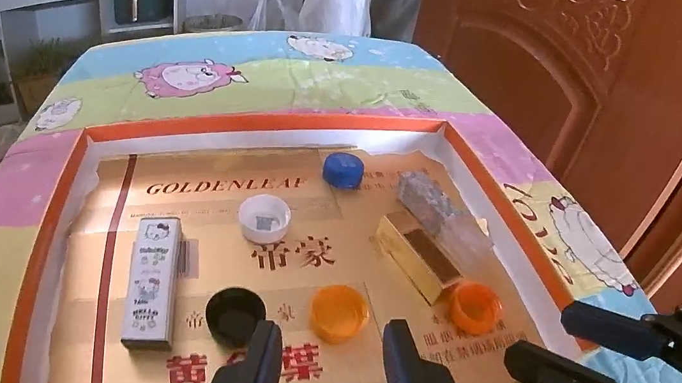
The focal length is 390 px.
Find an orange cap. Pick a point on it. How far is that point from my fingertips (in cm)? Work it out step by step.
Where the fingertips would meet: at (335, 332), depth ≈ 13.1 cm
Orange cap: at (337, 307), depth ≈ 19.8 cm
Forward = object depth - fingertip depth = 19.8 - 13.1 = 6.7 cm
Right of the fingertips ≈ 0.1 cm
Down from the fingertips ≈ 0.5 cm
Straight-line distance = √(forward² + right² + down²) = √(6.7² + 0.1² + 0.5²) = 6.7 cm
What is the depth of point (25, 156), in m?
0.258
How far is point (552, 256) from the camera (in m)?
0.270
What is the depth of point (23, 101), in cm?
130.2
